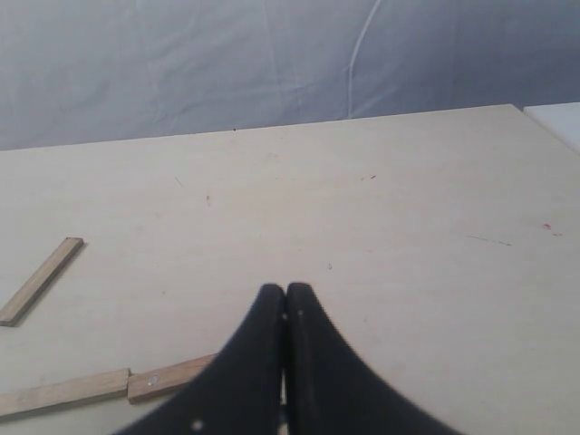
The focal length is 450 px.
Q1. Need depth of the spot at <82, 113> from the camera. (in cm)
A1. about 76.6 cm

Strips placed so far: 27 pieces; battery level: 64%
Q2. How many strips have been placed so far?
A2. So far, 27 pieces have been placed.

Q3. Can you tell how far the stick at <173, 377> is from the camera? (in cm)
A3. about 31.8 cm

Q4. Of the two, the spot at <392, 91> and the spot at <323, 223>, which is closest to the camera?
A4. the spot at <323, 223>

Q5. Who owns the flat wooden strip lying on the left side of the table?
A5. Can't tell from the photo.

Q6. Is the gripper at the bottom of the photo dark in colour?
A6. Yes, the gripper is dark, nearly black.

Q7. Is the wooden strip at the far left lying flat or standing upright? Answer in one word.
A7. Flat

